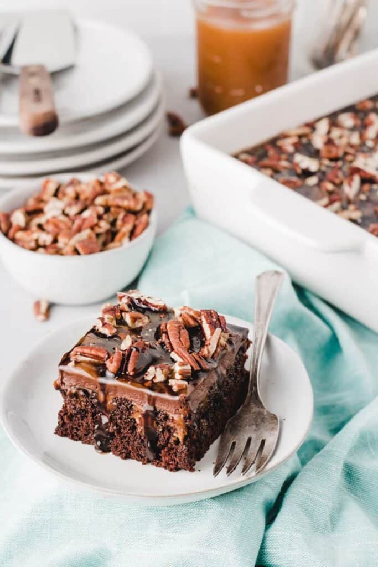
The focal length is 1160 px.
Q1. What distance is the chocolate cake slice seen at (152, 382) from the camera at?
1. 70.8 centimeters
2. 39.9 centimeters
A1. 1. 70.8 centimeters

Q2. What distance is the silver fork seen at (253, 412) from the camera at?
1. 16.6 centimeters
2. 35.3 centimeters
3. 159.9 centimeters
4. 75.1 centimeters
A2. 4. 75.1 centimeters

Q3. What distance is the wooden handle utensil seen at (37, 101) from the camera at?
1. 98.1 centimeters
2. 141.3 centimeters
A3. 1. 98.1 centimeters

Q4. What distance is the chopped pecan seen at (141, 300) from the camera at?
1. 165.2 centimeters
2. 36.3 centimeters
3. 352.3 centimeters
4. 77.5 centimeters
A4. 4. 77.5 centimeters

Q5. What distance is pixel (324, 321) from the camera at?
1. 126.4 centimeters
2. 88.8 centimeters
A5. 2. 88.8 centimeters

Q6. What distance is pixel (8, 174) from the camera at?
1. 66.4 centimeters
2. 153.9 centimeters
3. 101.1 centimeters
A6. 3. 101.1 centimeters

